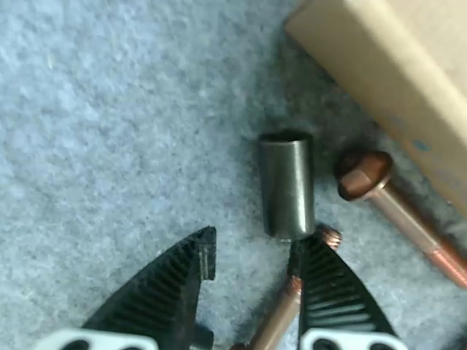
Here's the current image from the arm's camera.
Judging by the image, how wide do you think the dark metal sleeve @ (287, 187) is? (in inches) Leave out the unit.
0.7
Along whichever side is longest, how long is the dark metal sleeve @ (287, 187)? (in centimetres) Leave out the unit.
3.8
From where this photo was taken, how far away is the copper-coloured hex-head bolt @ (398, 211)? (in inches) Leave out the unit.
4.5
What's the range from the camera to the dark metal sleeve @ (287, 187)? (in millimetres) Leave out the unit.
106
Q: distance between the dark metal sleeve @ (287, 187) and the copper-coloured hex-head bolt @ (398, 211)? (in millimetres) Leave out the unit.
41
